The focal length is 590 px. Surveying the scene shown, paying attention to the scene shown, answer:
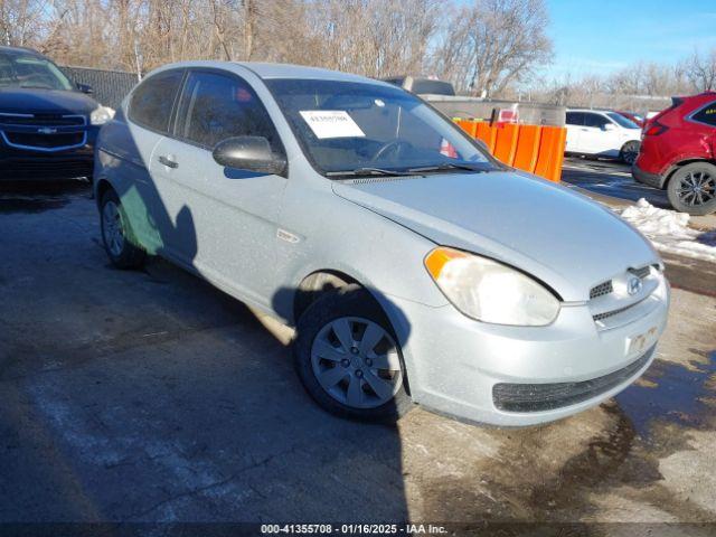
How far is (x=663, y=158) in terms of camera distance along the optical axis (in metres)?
9.15

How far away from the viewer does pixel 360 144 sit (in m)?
3.36

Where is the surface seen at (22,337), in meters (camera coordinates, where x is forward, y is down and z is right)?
(3.63, 0.42, -2.07)

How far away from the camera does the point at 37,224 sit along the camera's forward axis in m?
6.16

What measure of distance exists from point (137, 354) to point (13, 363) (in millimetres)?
648

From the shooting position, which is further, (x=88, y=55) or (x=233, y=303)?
(x=88, y=55)

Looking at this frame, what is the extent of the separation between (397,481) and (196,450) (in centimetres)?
91

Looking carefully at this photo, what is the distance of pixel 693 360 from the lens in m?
4.01

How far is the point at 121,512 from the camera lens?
224 cm

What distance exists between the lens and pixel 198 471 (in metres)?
2.50

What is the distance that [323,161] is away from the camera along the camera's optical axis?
3.11 meters

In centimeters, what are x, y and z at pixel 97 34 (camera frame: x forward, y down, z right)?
(2198, -875, -971)

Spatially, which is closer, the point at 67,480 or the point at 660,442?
the point at 67,480

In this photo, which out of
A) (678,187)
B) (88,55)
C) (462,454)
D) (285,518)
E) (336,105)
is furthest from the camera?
(88,55)

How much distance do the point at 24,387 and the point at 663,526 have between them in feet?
10.1

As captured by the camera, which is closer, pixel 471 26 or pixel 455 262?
pixel 455 262

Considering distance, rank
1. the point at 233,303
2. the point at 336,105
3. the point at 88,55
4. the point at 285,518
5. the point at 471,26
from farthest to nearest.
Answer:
the point at 471,26 > the point at 88,55 > the point at 233,303 > the point at 336,105 > the point at 285,518

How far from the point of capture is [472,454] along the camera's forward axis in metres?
2.77

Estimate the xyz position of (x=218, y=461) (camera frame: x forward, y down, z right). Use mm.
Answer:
(2570, 842, -608)

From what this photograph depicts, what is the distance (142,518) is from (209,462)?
1.29 feet

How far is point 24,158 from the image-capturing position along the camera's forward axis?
7062 mm

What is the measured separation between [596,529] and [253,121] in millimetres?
2664

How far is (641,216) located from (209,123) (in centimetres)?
680
